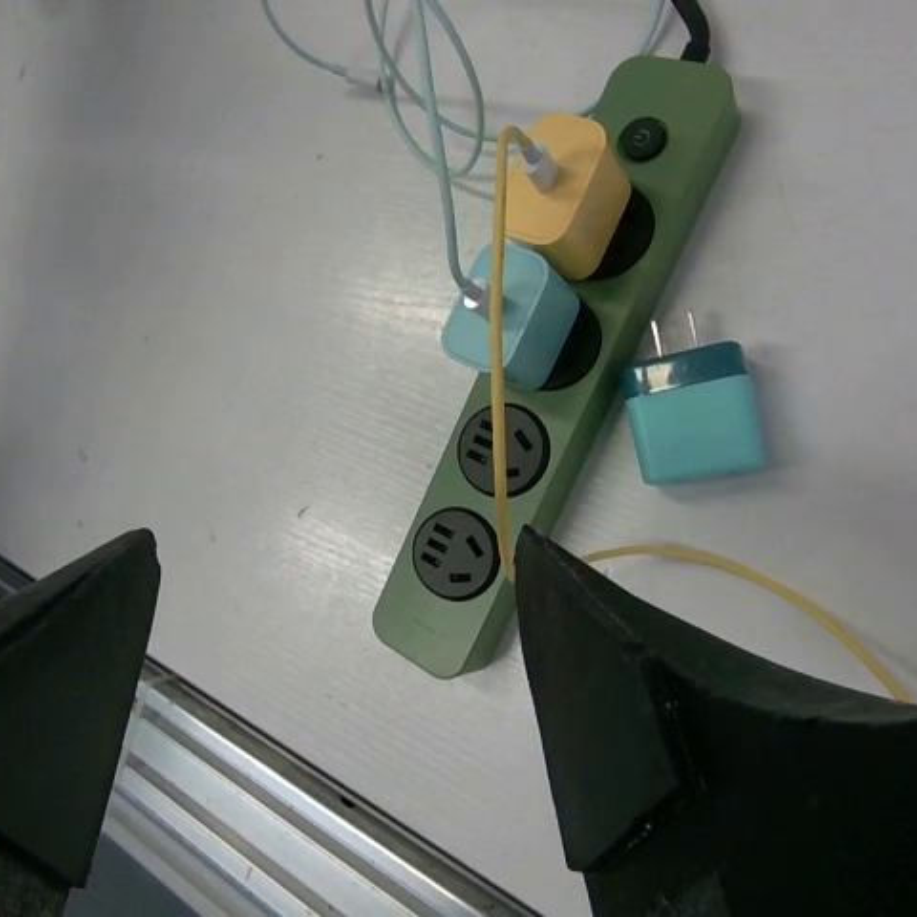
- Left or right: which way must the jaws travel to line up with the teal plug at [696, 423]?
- With respect to the fingers, the teal plug at [696, 423] is located on the right.
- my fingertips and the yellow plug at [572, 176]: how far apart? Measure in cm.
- From the end effector fingertips to the yellow plug at [572, 176] it is 16.0 cm.
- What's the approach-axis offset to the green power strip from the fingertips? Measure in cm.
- The forward distance from the fingertips along the tool axis to the green power strip is 10.4 cm.
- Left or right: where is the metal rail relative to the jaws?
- Aligning the TCP with the metal rail requires a shift to the left.
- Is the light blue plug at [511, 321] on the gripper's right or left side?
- Relative to the gripper, the light blue plug at [511, 321] is on the right.
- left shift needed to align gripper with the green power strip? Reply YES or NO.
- NO.
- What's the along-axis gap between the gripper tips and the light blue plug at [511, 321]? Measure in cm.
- In the pointing direction, the distance still to close between the jaws and the light blue plug at [511, 321] is 11.2 cm.
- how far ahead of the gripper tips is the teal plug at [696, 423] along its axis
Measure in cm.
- The teal plug at [696, 423] lies ahead of the gripper tips, along the gripper axis, by 9.5 cm.
